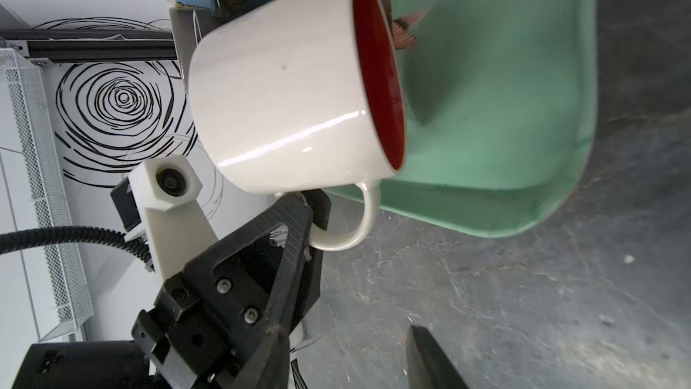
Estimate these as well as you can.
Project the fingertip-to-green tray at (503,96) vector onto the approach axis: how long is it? 5.8 cm
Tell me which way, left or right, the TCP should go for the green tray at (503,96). right
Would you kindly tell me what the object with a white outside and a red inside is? It is a mug.
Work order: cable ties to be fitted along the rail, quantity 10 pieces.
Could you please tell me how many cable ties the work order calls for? The work order calls for 10 pieces.
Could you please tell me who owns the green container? I'm sorry, but I can't tell who owns it from the photo.
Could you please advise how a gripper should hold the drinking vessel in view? Please grip it firmly but gently by its handle, as it may chip or break if it's dropped or squeezed too hard.
